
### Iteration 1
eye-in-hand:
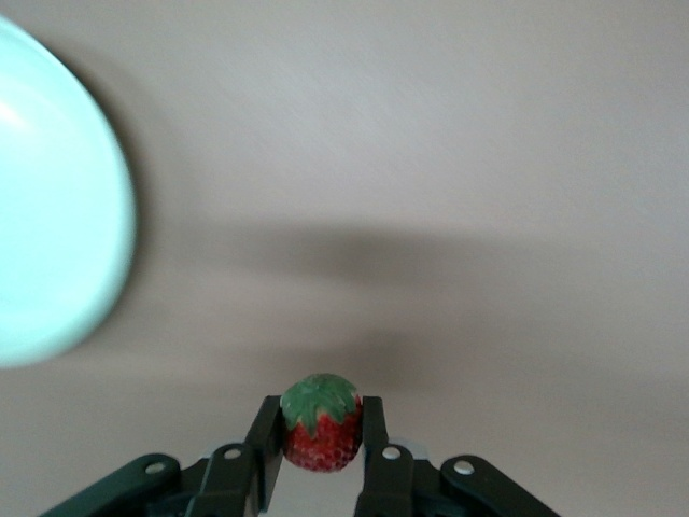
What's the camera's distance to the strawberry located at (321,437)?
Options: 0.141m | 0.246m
0.141m
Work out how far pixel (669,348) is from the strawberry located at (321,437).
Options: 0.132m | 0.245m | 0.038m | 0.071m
0.245m

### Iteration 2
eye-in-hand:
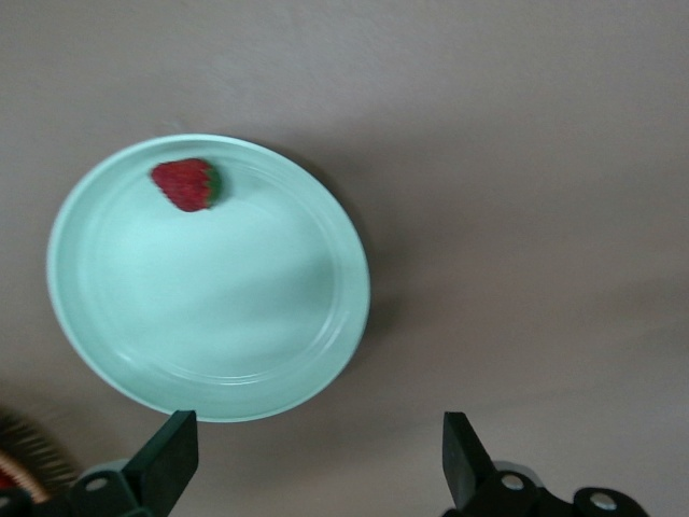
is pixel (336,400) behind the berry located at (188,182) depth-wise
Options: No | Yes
Yes
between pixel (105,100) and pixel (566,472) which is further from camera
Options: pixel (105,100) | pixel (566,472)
pixel (566,472)
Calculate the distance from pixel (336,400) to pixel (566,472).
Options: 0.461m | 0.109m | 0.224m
0.224m
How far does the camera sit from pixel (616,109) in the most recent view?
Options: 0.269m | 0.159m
0.269m
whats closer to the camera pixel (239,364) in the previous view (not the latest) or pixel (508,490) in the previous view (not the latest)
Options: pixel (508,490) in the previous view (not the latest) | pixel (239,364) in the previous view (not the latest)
pixel (508,490) in the previous view (not the latest)
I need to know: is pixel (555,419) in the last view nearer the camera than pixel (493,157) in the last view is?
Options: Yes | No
No
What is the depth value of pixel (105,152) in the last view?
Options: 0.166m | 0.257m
0.257m
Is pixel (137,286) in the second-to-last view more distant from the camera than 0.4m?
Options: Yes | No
No
